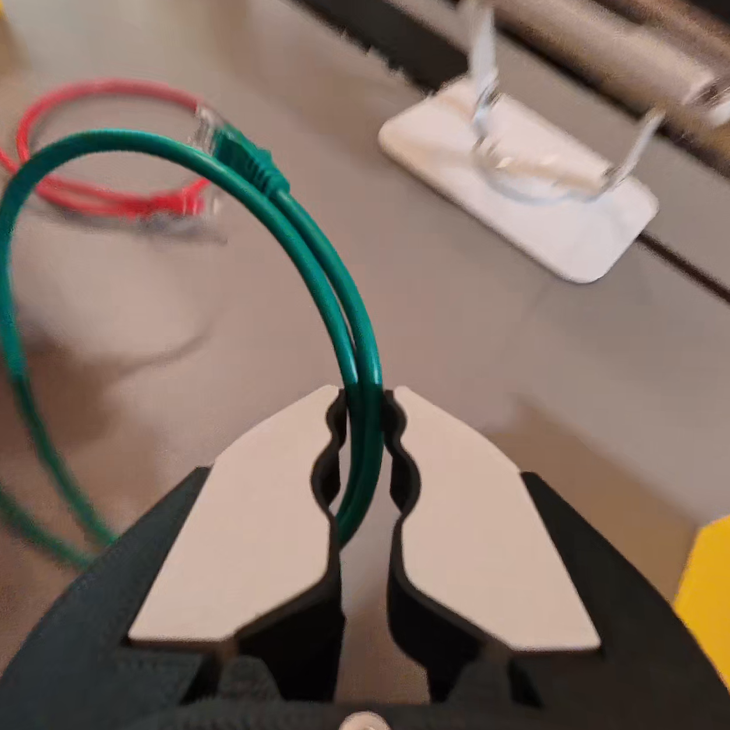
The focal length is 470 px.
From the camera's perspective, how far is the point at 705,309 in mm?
387

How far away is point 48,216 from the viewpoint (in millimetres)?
315

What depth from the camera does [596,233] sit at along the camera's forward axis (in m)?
0.409

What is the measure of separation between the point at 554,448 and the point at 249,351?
19.6 centimetres

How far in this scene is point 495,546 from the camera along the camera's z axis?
0.076 metres

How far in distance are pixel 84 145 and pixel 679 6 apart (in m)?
0.288

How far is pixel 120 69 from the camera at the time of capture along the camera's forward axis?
0.414 metres

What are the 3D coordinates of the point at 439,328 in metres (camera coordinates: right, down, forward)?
(0.051, -0.022, 0.324)

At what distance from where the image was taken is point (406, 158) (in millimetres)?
416

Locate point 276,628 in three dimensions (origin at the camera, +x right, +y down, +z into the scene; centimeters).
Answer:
(-1.3, 3.8, 6.3)

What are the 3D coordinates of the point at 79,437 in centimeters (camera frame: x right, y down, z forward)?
(-14.5, 3.8, 23.8)

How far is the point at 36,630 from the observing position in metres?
0.061

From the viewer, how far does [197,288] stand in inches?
12.01

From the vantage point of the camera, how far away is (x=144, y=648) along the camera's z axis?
5.9 cm

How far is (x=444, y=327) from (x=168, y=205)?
19.6 cm
